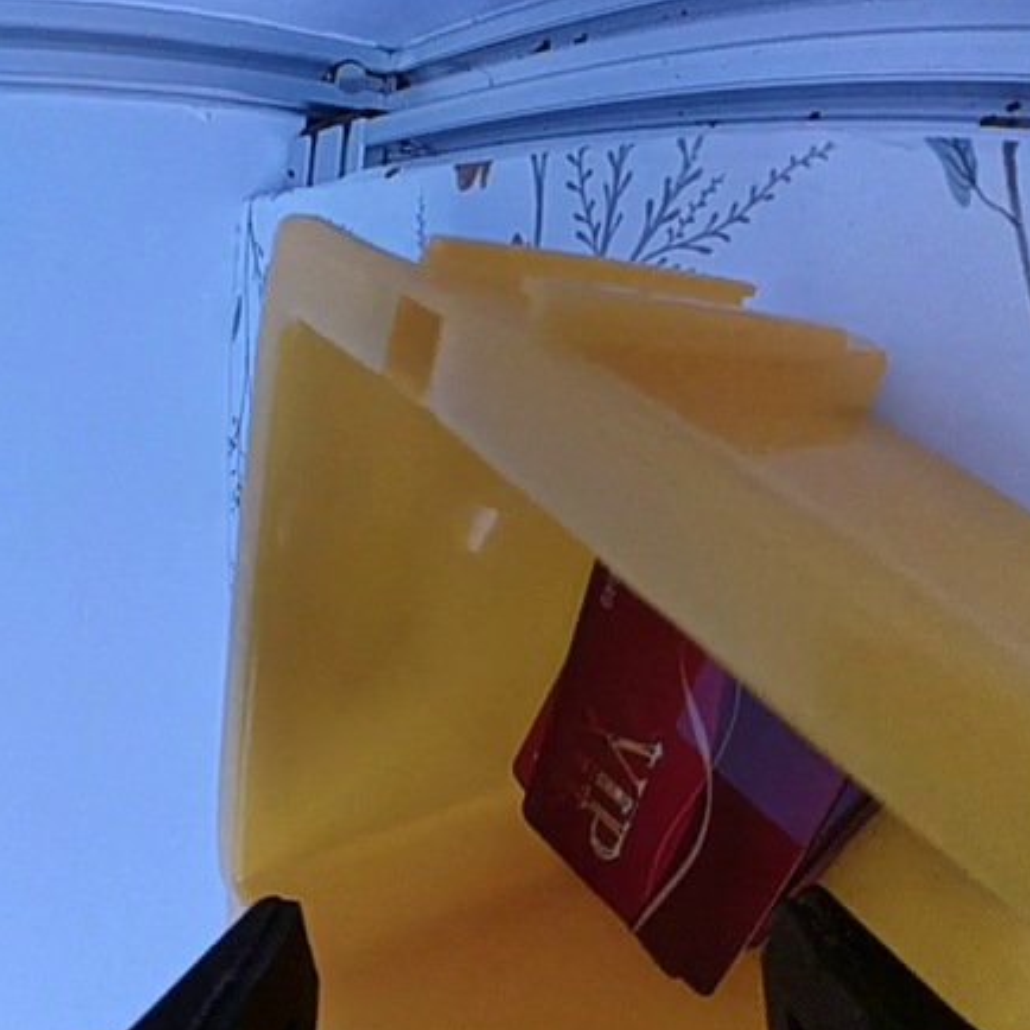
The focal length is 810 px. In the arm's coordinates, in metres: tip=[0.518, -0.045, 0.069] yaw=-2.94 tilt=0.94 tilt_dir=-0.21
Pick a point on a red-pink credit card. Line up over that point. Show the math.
Red-pink credit card: pixel (675, 793)
Where the gripper would land: (732, 837)
Error right in the image ≈ -0.011 m
Error up in the image ≈ 0.004 m
Image right, in the arm's axes = (cos(yaw), sin(yaw)) = (cos(-2.94), sin(-2.94)) = (-0.980, -0.200)
Image up, in the arm's axes = (-sin(yaw), cos(yaw)) = (0.200, -0.980)
Move = error right × image right + error up × image up = -0.011 × (-0.980, -0.200) + 0.004 × (0.200, -0.980) = (0.012, -0.002) m
Goal = tip + move = (0.518, -0.045) + (0.012, -0.002) = (0.530, -0.047) m
Length of the move = √(0.012² + (-0.002)²) = 0.012 m
Lined up already (within 0.02 m)? 0.012 < 0.02, so yes
